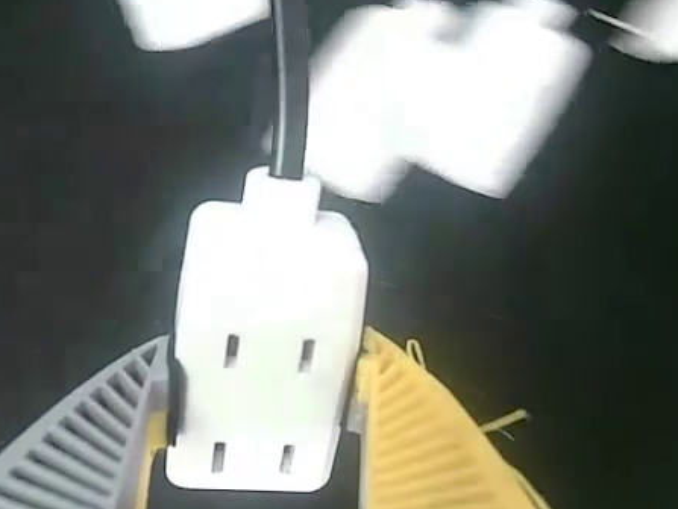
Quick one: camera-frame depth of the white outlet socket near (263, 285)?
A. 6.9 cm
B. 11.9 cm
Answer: B
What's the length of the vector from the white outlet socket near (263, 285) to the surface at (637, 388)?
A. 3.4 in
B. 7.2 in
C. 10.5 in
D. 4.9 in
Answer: B
